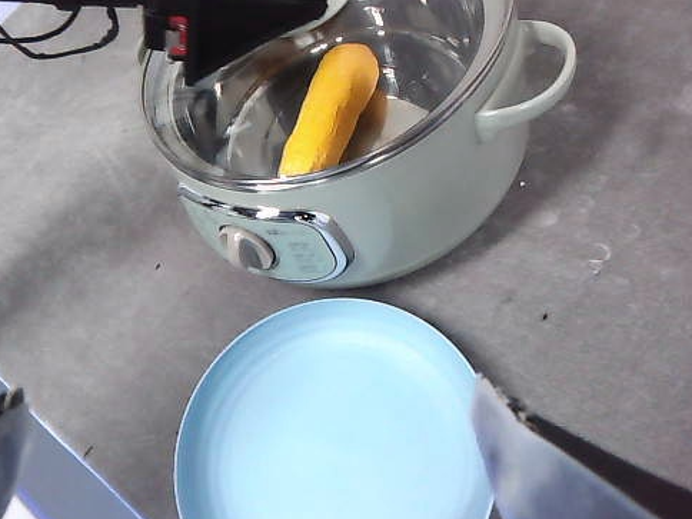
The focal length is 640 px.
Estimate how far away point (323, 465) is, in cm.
40.5
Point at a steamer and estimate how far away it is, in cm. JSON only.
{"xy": [389, 212], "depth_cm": 37.1}
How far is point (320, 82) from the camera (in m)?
0.45
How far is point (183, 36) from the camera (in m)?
0.37
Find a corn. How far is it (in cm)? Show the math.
Location: (329, 109)
Edges: (303, 101), (354, 127)
Span in the image = sqrt((354 - 303)**2 + (127 - 101)**2) = 57 px
Physical span ~ 4.0 cm
Distance from the camera = focal length * physical span / span in the image = 640 * 4.0 / 57 = 44.9 cm
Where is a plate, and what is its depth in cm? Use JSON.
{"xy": [335, 458], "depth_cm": 40.4}
